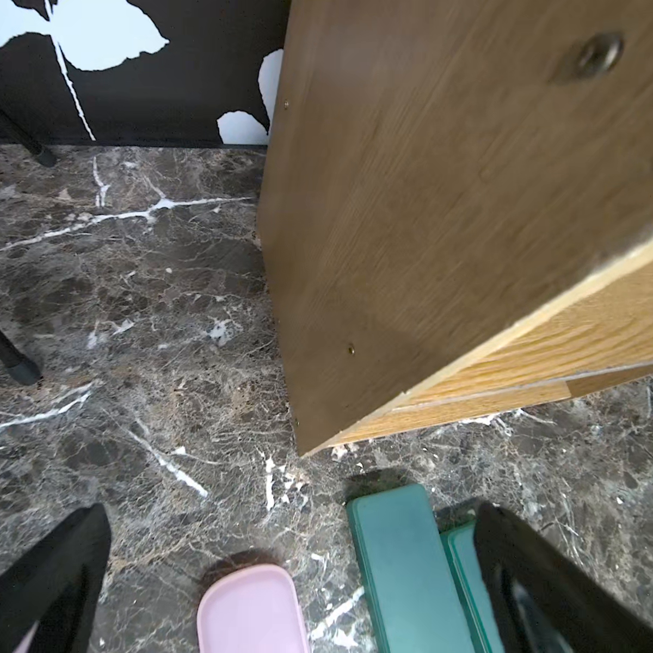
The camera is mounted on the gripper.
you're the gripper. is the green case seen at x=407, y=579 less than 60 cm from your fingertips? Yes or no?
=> yes
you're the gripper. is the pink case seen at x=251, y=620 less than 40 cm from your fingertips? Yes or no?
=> yes
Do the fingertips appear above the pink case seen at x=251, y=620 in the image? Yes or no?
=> yes
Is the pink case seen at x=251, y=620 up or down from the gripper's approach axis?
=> down
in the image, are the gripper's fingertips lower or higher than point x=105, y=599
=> higher
